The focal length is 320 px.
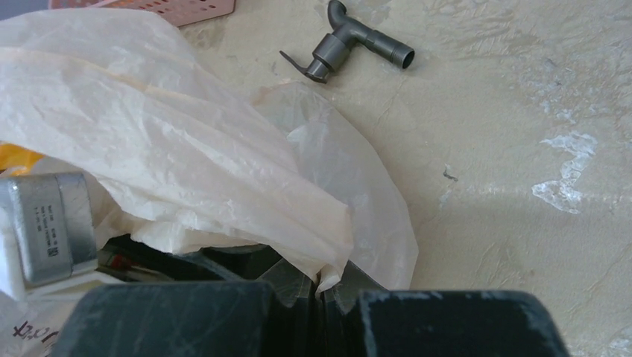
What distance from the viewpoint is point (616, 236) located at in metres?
0.220

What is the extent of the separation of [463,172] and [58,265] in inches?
10.49

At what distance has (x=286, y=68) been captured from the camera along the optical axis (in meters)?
0.361

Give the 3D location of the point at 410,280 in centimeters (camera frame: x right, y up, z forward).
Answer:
(7.3, -8.0, 26.5)

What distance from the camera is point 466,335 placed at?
30 millimetres

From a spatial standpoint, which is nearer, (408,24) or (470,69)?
(470,69)

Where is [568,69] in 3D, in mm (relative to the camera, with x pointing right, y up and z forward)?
(185, 85, 240)

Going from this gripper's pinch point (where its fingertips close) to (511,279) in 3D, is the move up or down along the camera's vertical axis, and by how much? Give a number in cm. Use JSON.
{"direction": "down", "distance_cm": 4.8}

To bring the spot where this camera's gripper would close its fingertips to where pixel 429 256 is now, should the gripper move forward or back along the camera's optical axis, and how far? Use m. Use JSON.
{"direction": "forward", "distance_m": 0.128}

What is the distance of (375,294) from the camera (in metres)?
0.034

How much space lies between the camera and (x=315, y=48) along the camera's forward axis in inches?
12.34

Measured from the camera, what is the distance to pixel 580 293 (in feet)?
0.744

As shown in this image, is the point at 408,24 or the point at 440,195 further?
the point at 408,24

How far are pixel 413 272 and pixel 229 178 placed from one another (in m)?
0.229

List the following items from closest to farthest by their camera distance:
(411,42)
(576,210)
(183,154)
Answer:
(183,154), (576,210), (411,42)

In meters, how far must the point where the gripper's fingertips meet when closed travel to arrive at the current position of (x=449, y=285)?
0.171

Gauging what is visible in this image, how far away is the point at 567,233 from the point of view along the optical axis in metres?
0.233

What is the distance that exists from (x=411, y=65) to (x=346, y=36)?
6.7 cm

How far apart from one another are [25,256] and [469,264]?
272 mm

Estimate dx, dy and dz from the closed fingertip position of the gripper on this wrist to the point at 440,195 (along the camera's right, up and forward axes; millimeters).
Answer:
(103, 16, 127)

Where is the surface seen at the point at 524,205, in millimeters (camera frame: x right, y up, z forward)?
(156, -17, 247)

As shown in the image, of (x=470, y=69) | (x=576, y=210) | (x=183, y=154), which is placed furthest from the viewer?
(x=470, y=69)

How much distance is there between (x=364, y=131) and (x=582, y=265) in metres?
0.199

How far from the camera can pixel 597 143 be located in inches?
9.01

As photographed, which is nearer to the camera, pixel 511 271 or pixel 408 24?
pixel 511 271

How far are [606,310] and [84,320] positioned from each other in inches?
11.74

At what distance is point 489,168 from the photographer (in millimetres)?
260
